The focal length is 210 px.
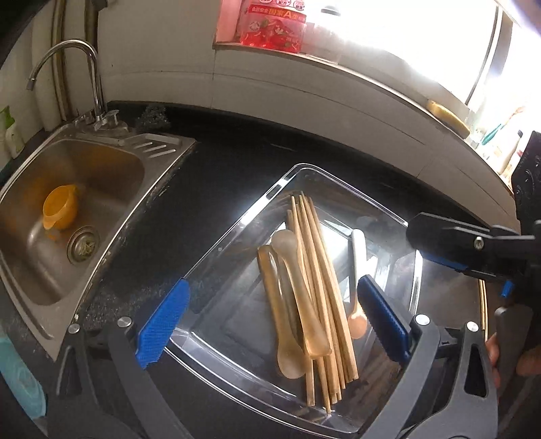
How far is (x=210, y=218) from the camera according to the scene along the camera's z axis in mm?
244

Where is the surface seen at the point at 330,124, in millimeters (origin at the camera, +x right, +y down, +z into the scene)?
(107, -167, 333)

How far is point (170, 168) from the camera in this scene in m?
0.28

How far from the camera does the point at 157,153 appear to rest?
29.8 cm

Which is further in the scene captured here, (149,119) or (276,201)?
(149,119)

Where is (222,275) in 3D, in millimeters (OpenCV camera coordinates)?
(-47, 56, 198)

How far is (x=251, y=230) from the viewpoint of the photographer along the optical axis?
0.21 meters

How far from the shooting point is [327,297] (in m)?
0.20

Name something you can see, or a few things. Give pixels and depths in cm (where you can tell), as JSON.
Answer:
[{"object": "orange cup", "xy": [61, 206]}, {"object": "clear plastic tray", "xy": [236, 230]}, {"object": "red-labelled bottle", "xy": [270, 24]}, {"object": "steel sink", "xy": [112, 162], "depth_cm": 31.6}, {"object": "faucet", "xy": [94, 66]}]

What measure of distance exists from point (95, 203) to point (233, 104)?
394mm

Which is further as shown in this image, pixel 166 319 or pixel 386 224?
pixel 386 224

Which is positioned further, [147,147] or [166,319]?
[147,147]

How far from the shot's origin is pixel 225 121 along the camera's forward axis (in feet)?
1.17

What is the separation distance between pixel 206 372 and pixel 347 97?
1.298ft

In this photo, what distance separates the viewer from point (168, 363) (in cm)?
13.7

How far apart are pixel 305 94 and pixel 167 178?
258mm

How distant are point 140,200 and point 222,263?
0.469 feet

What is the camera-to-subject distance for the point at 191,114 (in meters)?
0.36
